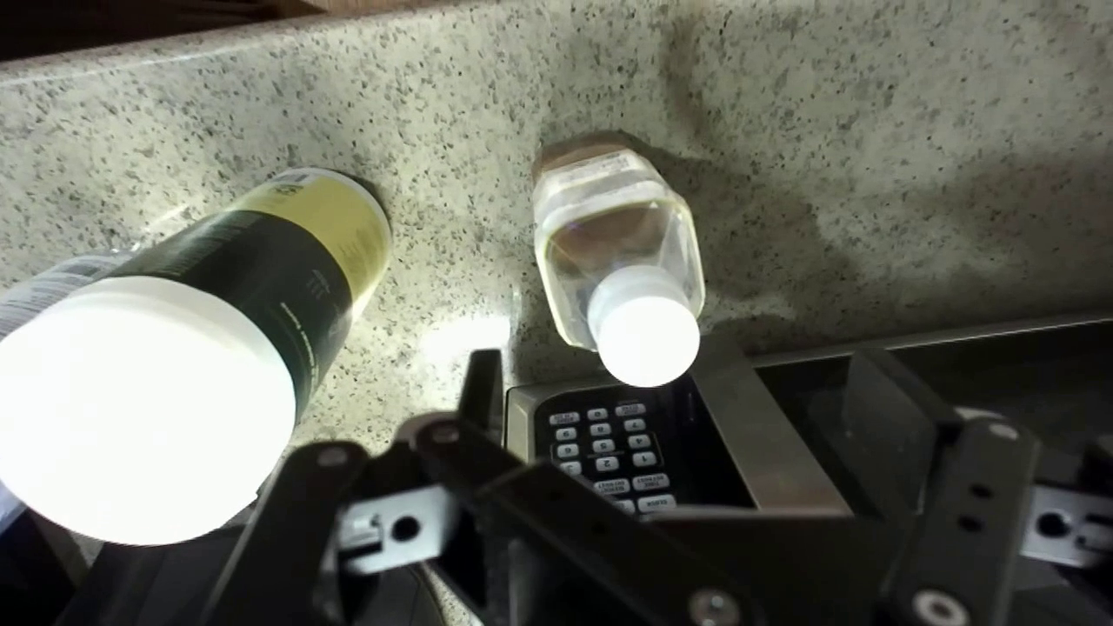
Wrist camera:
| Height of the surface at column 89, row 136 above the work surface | 0.0 centimetres |
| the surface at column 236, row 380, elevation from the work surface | 20.1 centimetres |
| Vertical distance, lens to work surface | 38.3 centimetres |
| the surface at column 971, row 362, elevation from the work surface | 7.6 centimetres |
